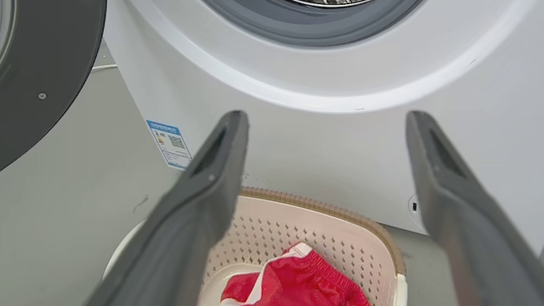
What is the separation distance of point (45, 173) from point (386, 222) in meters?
0.70

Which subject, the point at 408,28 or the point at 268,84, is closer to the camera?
the point at 408,28

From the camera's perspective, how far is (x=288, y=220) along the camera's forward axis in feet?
1.77

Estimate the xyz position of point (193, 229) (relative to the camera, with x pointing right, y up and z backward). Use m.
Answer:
(-0.015, -0.014, -0.083)

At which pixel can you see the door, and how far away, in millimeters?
(62, 21), 446 millimeters

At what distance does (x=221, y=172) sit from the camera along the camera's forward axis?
0.302 ft

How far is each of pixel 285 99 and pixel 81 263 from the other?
447 millimetres

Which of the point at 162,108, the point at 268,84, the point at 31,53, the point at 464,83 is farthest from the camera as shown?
the point at 162,108

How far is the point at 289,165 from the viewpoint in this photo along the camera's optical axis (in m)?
0.60

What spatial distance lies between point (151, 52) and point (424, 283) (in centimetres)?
49.1

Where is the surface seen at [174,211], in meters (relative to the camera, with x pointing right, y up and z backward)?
(-0.019, -0.011, -0.084)

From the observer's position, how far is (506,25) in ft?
1.05

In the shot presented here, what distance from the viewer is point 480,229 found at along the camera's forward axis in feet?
0.24

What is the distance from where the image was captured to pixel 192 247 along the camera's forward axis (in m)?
0.08

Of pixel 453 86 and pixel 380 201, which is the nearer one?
pixel 453 86

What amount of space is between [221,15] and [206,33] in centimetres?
4.2

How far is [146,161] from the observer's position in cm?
85.7

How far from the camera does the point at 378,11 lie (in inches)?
14.90
